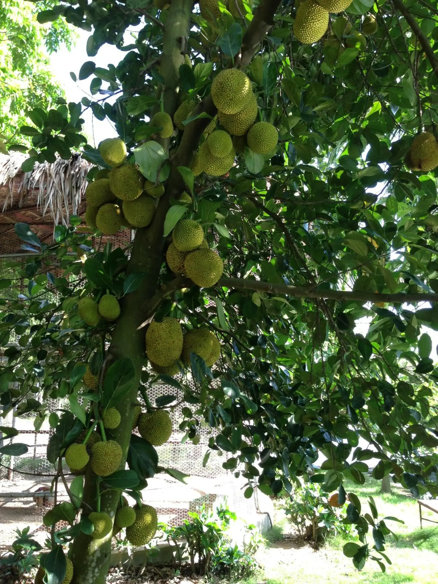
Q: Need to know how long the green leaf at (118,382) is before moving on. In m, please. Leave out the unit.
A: 0.19
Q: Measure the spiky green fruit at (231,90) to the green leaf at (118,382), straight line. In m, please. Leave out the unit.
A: 1.05
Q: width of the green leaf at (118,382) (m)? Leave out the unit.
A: 0.10
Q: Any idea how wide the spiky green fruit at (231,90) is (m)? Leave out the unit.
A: 0.15
